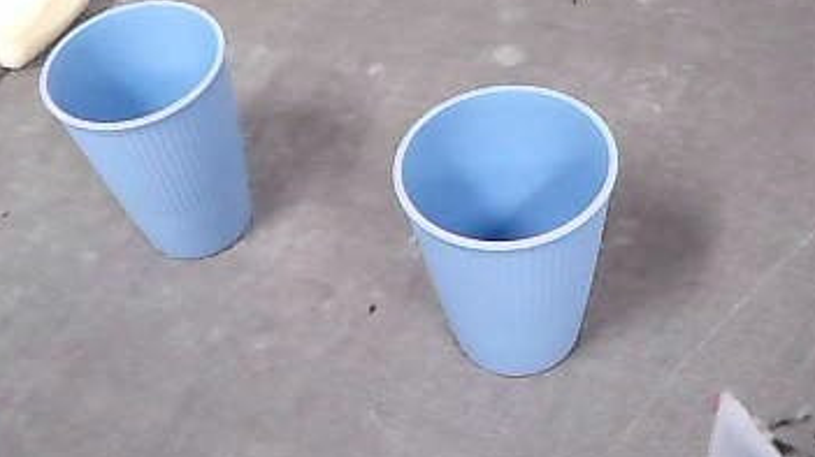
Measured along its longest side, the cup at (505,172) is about 4.6 inches.
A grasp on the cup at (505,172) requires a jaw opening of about 2.9 inches.
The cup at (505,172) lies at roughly 17.3 inches from the camera.
